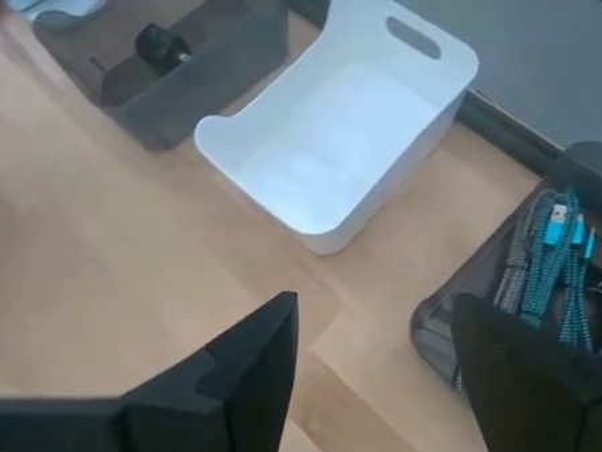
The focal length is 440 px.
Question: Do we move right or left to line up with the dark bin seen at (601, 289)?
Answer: right

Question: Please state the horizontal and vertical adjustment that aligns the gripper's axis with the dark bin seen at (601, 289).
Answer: 0.192 metres right; 0.091 metres down

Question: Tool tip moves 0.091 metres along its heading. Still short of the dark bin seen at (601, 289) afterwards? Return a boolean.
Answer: true

